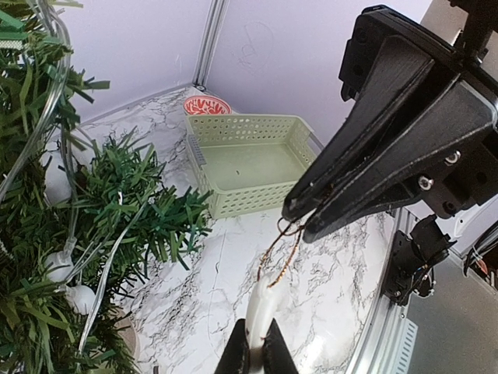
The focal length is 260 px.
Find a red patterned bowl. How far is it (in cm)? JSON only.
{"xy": [196, 104], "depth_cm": 60.8}
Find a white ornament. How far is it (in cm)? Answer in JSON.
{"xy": [56, 260], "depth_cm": 8.9}
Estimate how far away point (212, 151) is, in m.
0.566
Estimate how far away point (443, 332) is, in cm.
41.0
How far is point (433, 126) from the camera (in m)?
0.067
